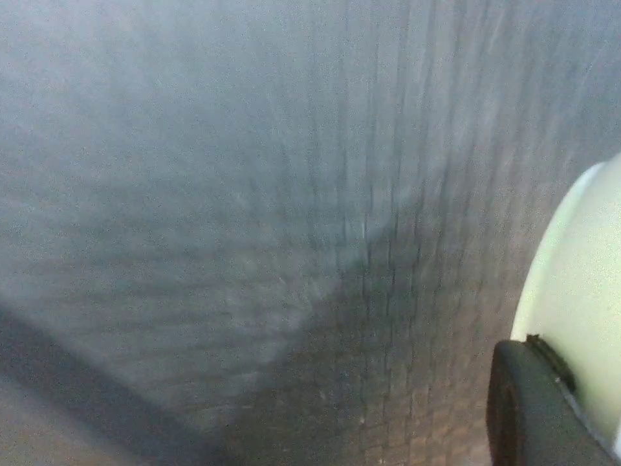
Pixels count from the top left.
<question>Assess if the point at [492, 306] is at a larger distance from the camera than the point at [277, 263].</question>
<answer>Yes.</answer>
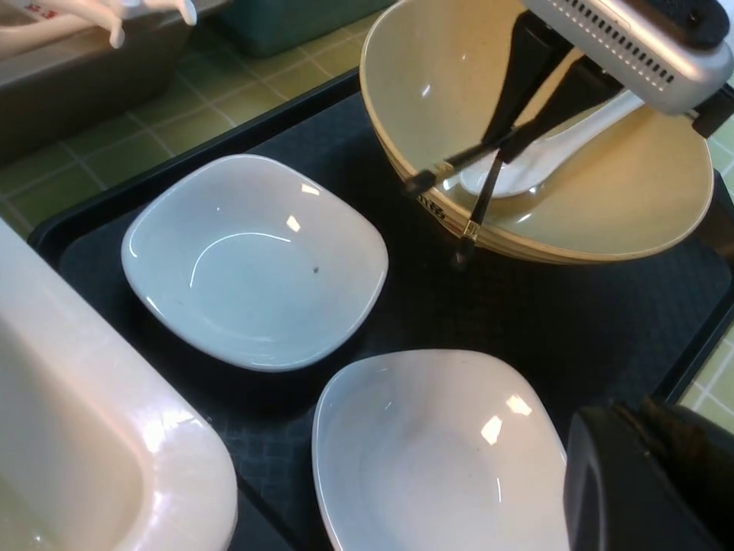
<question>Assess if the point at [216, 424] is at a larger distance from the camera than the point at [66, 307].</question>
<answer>Yes.</answer>
